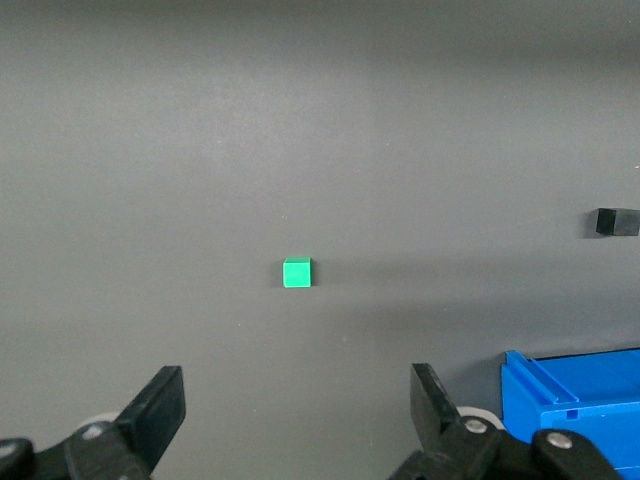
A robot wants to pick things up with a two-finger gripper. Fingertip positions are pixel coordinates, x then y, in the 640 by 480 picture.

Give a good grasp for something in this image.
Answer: [[278, 269], [317, 269]]

